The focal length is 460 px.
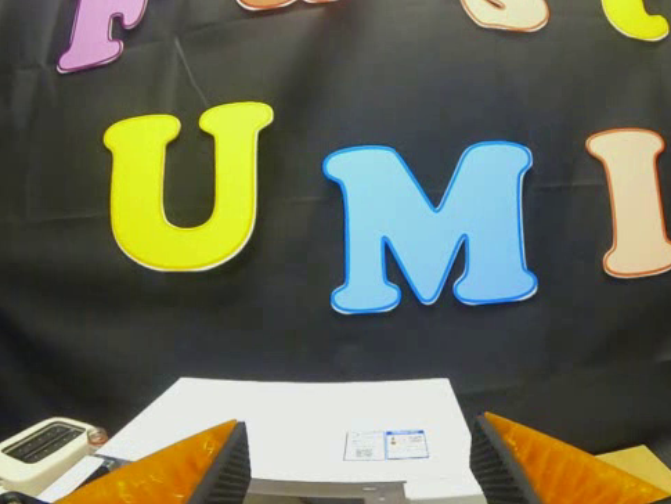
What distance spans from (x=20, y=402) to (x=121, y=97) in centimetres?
70.1

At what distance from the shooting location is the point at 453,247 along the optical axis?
70.1cm

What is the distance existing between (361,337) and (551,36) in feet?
2.39

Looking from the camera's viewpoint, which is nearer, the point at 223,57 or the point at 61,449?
the point at 61,449

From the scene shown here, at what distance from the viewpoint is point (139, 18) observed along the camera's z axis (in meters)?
0.71

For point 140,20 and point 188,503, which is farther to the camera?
point 140,20

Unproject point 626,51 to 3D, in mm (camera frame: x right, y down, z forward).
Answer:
(587, -458, 663)

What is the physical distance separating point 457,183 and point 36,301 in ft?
2.69

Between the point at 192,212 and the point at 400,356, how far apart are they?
1.453ft

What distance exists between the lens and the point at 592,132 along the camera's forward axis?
26.73 inches

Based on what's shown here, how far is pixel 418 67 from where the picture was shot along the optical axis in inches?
27.40

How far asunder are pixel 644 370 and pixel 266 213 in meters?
0.77

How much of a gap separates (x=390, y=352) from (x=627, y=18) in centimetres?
91.2

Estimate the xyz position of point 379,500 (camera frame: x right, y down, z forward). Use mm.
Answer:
(40, 278, 369)

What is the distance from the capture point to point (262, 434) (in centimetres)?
47.5

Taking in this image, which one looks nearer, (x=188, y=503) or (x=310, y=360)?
(x=188, y=503)

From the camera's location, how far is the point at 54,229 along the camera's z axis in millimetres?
722

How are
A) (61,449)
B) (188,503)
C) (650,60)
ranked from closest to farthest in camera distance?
1. (188,503)
2. (61,449)
3. (650,60)

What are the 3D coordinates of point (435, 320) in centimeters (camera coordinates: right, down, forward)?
(16.3, 12.9, 70.7)

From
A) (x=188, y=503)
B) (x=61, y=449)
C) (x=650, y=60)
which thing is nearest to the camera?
(x=188, y=503)

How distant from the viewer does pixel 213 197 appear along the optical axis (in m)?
0.71

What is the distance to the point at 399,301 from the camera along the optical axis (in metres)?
0.71

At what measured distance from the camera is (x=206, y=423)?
1.634 ft
